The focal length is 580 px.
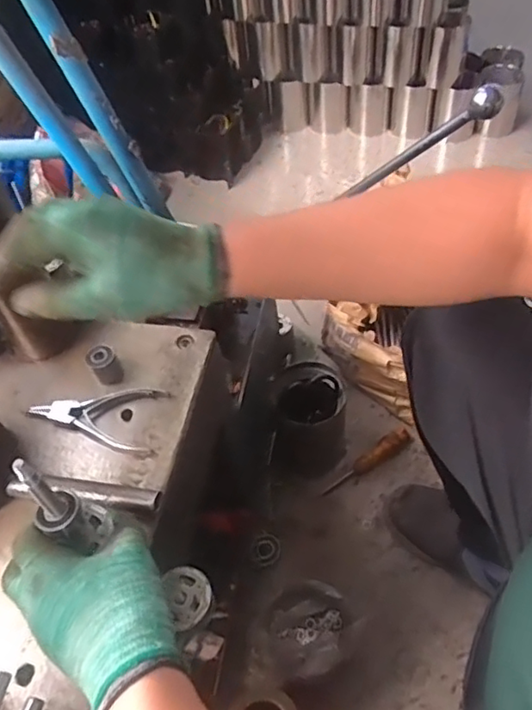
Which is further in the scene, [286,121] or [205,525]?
[286,121]

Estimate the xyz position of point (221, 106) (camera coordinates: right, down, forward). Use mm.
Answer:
(-123, -688, 1547)

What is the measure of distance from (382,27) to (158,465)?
134.5 centimetres

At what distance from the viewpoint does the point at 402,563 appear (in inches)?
36.06

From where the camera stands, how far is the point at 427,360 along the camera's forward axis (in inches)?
20.79

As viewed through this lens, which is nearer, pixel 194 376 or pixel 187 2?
pixel 194 376

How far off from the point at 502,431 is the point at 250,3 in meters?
1.39

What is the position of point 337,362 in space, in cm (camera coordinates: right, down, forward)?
(13.3, 1.3, 107.6)

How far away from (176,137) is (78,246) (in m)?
1.34

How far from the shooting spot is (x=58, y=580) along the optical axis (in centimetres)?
40.8

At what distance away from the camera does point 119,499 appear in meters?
0.52

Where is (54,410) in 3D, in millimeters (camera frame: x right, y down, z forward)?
(-209, 53, 591)

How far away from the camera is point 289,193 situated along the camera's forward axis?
146.9 centimetres

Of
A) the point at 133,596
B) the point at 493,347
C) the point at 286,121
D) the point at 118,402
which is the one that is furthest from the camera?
the point at 286,121

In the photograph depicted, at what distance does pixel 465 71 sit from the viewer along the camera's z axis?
1496 millimetres

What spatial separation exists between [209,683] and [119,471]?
43.2cm

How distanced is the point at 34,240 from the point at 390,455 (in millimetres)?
760

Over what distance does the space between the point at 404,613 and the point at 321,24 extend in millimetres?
1364

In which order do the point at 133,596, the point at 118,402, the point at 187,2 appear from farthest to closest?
1. the point at 187,2
2. the point at 118,402
3. the point at 133,596

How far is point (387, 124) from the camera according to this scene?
164.3 cm

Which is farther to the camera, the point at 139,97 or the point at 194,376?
the point at 139,97

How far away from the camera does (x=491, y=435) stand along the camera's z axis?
1.731 ft

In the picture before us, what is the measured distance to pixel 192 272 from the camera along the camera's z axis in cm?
39.9
